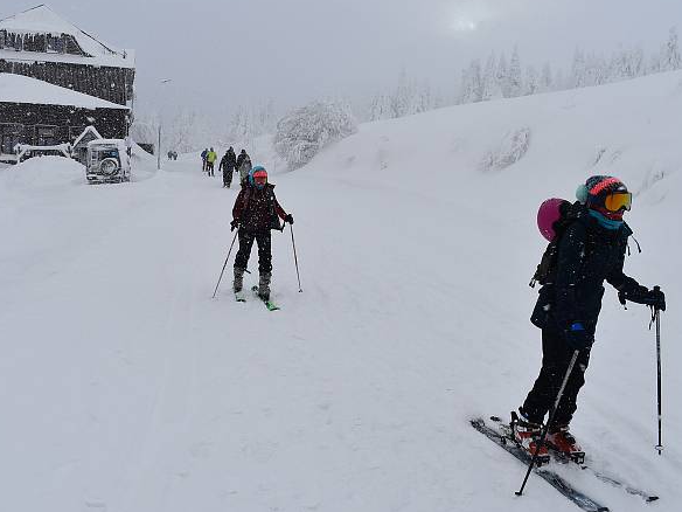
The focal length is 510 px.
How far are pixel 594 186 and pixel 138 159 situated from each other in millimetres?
40252

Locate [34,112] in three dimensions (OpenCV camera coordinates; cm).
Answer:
(-1949, -909, 3116)

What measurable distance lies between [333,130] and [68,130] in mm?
19098

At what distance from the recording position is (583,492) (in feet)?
12.2

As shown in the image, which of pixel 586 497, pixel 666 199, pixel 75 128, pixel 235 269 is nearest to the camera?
pixel 586 497

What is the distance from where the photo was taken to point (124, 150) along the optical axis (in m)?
24.8

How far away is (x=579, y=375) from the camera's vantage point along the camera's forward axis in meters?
4.04

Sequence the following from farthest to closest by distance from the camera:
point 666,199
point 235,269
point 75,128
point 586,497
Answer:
1. point 75,128
2. point 666,199
3. point 235,269
4. point 586,497

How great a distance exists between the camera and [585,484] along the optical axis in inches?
150

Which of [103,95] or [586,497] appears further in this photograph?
[103,95]

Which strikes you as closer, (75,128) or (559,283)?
(559,283)

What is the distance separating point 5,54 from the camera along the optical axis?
3531cm

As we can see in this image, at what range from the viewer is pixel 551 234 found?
393cm

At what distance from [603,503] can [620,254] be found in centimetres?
171

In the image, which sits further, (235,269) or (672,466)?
(235,269)

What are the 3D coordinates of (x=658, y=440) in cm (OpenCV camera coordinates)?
(258, 150, 447)

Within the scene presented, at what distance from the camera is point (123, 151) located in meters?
24.6

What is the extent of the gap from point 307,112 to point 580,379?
130 ft

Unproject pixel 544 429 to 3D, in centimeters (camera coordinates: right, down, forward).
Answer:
(143, 122, 379)

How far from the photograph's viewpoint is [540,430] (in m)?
4.12

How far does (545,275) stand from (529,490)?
151 centimetres

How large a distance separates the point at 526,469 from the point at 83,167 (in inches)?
998

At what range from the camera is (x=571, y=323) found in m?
3.85
